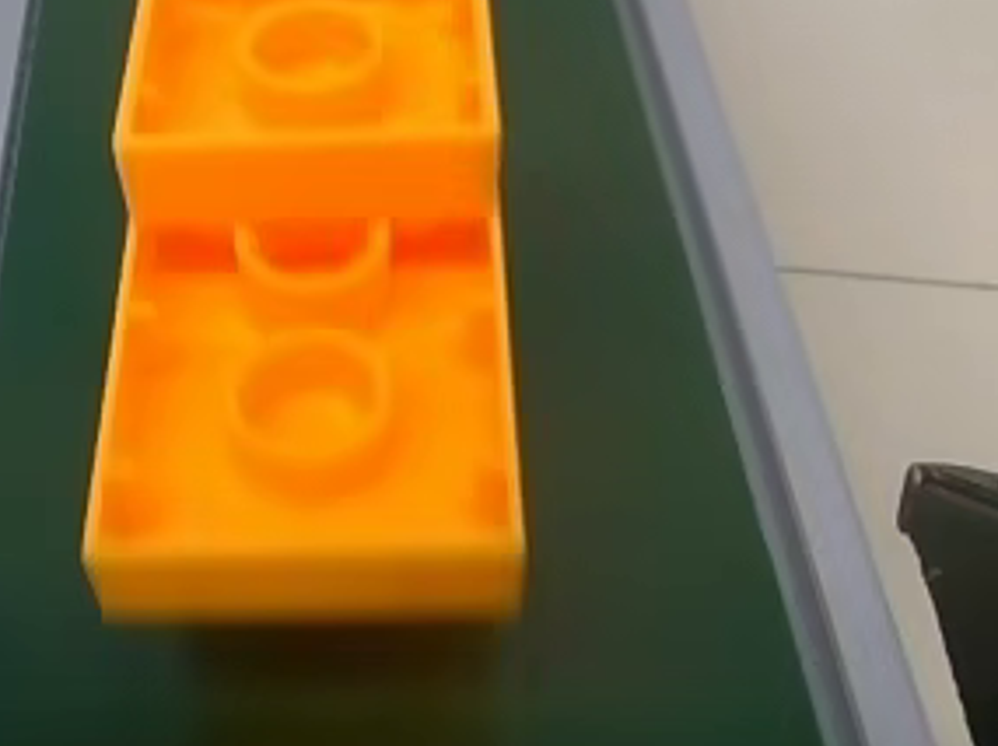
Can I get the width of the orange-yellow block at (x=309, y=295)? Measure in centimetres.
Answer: 3.4 cm.
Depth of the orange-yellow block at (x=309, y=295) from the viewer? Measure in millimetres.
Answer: 120 mm.
